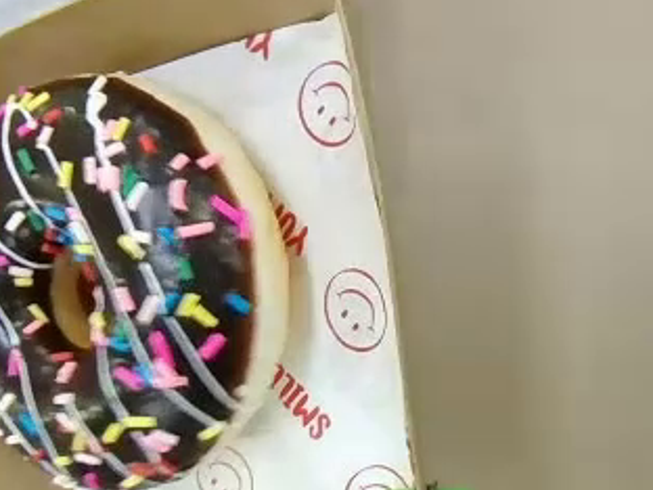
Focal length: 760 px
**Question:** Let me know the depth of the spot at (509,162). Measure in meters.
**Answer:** 0.35 m

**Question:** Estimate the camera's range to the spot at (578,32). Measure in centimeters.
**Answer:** 34 cm

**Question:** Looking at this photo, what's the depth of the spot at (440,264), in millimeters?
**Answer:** 363 mm

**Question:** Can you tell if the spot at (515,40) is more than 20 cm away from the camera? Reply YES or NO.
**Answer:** YES

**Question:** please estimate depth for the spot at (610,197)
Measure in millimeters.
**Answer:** 336 mm

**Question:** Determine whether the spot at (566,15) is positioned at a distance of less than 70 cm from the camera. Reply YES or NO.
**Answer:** YES

